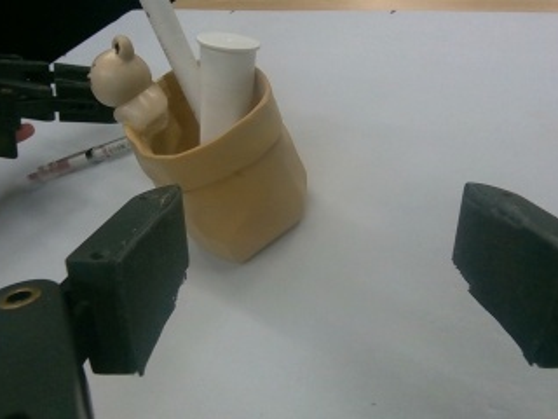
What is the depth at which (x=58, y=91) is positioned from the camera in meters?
0.240

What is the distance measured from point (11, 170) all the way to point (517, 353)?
38.8cm

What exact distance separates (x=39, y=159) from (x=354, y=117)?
27.3 centimetres

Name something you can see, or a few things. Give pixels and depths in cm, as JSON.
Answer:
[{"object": "bear-topped pen", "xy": [122, 82], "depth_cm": 16.5}, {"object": "tan holder", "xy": [225, 187], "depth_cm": 16.1}]

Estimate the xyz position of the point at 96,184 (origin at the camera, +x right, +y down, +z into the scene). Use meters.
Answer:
(-0.135, -0.019, 0.287)

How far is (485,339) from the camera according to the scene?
144 mm

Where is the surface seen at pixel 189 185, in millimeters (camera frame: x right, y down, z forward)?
(-37, -10, 157)

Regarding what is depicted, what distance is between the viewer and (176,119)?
0.207 metres

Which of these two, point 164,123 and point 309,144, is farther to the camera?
point 309,144

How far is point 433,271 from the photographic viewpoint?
0.168 meters

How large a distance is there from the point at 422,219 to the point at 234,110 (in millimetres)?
106

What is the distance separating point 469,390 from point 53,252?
0.809 feet

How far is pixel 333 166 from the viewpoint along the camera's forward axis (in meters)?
0.230

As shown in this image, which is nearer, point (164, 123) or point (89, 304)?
point (89, 304)

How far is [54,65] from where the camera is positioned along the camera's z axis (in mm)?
285

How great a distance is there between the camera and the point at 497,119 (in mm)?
218

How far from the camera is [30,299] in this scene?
0.066m

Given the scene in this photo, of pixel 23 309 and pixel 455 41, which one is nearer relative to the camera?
pixel 23 309
